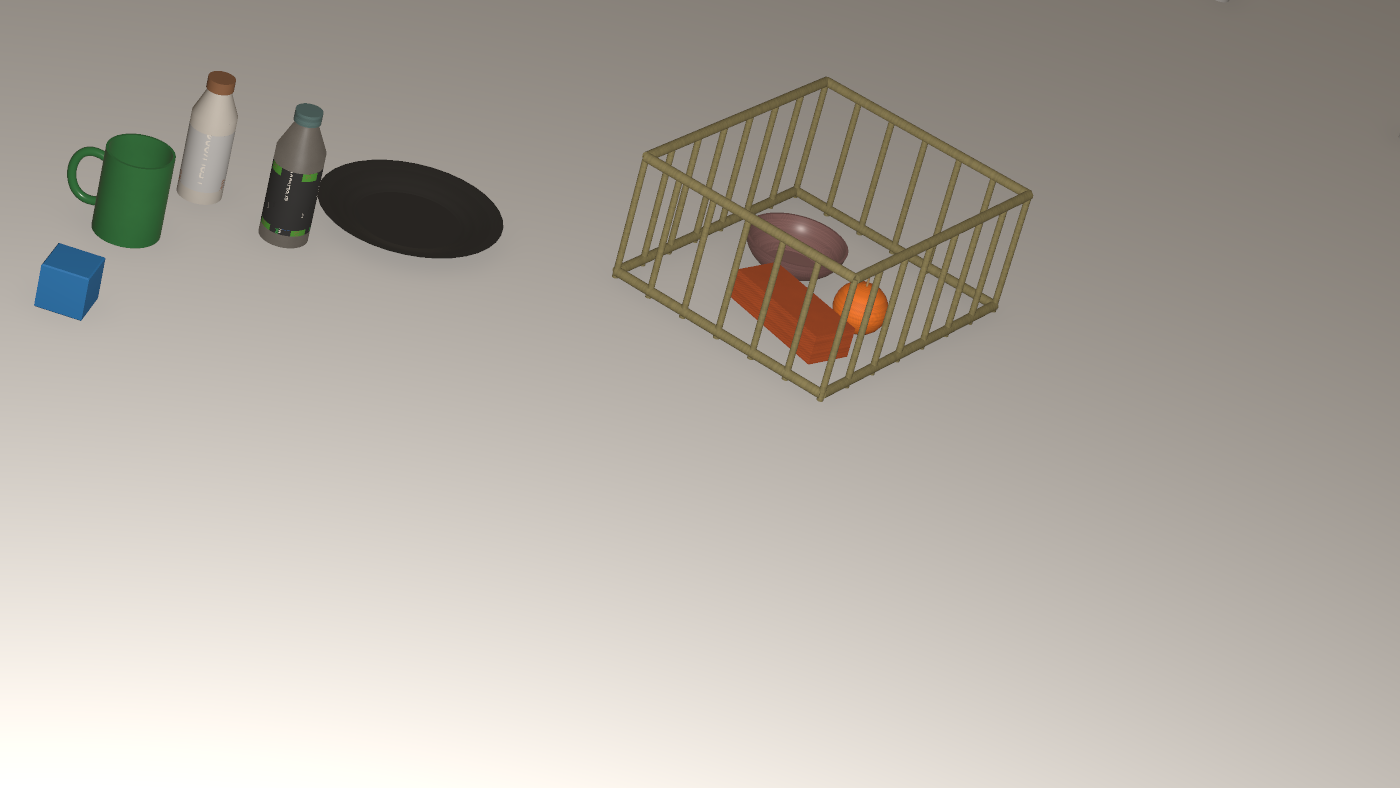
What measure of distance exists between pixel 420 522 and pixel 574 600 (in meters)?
0.177

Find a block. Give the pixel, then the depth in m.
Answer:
(790, 311), 4.637 m

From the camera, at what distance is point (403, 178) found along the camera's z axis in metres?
4.739

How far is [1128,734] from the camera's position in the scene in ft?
13.656

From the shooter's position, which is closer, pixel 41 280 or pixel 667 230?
pixel 41 280

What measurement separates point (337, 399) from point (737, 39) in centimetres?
109.7

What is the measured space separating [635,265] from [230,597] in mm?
855

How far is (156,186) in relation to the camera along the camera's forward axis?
446.7 centimetres

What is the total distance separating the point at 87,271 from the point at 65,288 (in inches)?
1.11

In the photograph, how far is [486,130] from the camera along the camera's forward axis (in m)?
4.903

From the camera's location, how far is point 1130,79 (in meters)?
5.422

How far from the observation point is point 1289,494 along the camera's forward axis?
15.188 ft

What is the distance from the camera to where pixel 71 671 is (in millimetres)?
3849

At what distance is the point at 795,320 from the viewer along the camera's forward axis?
4628 millimetres

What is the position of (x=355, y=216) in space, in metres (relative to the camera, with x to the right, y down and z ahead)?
(-0.375, -0.193, 4.656)

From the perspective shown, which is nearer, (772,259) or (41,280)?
(41,280)

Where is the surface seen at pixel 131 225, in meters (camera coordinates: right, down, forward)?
(-0.596, -0.177, 4.482)

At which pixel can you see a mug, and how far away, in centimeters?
(128, 189), 445.9 centimeters

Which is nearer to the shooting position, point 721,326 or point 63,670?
point 63,670
